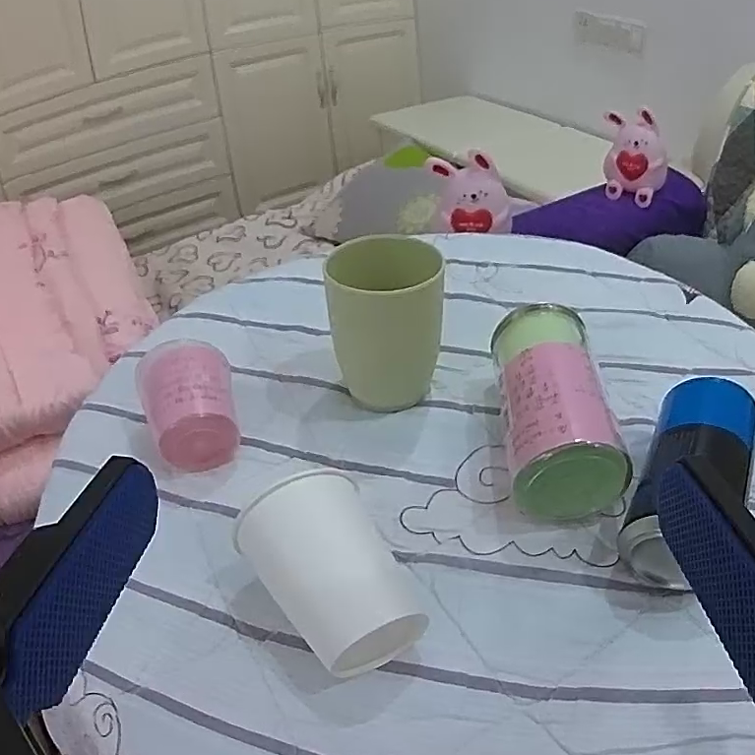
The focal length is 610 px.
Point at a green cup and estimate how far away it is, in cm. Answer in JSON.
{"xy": [386, 378], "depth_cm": 39.7}
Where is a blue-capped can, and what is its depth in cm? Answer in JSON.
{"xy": [709, 418], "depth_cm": 29.7}
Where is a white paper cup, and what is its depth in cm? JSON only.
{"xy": [309, 538], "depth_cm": 25.9}
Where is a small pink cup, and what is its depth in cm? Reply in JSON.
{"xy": [183, 378], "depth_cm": 37.1}
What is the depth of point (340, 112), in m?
2.188
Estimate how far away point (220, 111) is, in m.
1.952
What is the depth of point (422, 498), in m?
0.347
